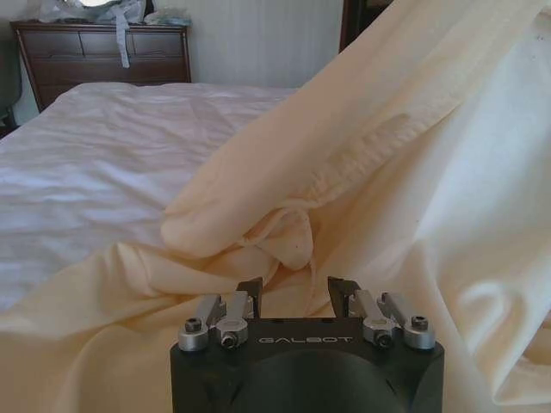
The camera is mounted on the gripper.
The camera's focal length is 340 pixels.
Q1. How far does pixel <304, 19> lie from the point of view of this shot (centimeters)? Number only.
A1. 331

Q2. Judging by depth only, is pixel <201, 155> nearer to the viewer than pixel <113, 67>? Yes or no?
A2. yes

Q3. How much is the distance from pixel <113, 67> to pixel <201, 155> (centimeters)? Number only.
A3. 251

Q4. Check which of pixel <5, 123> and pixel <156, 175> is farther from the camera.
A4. pixel <5, 123>

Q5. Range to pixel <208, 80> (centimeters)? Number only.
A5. 328

